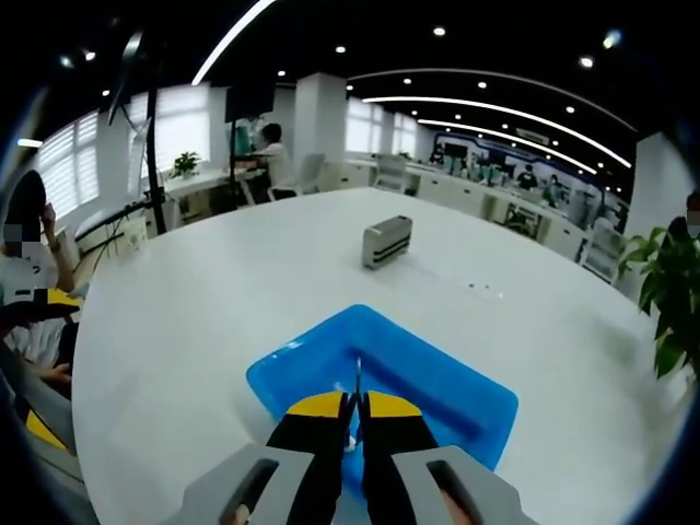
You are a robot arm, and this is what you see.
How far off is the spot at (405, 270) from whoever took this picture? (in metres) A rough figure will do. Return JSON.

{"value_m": 0.38}

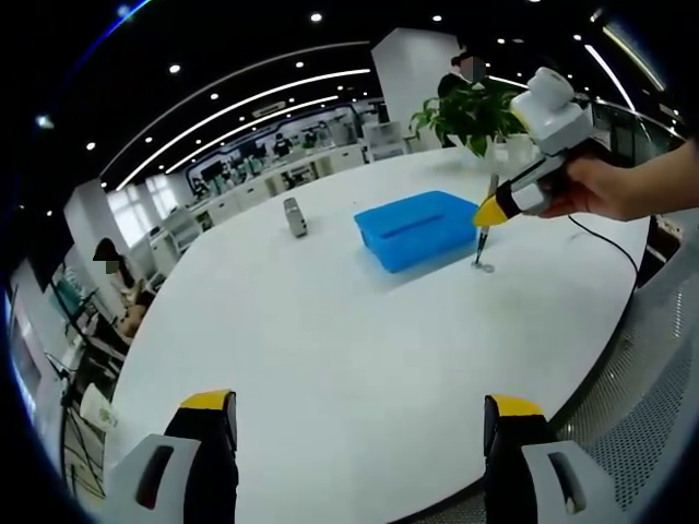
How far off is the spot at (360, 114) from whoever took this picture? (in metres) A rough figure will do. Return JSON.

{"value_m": 4.26}

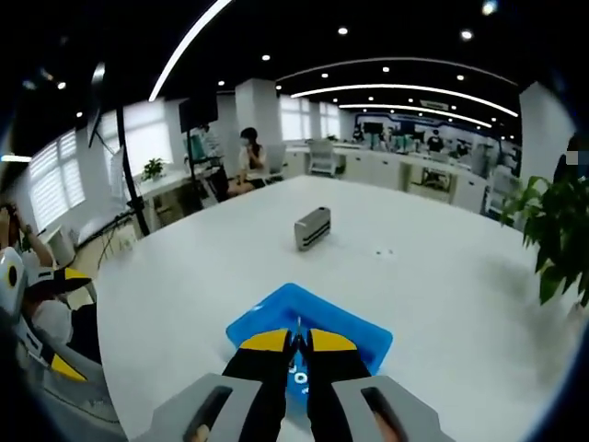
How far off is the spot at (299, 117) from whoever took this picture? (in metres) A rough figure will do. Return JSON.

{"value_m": 5.31}

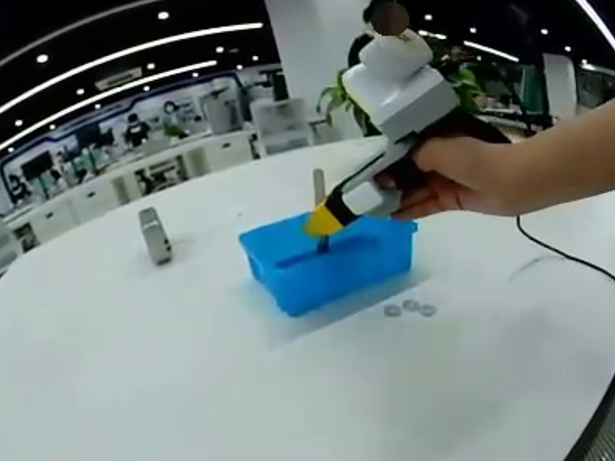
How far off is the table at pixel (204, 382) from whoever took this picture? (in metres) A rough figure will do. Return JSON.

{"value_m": 0.24}

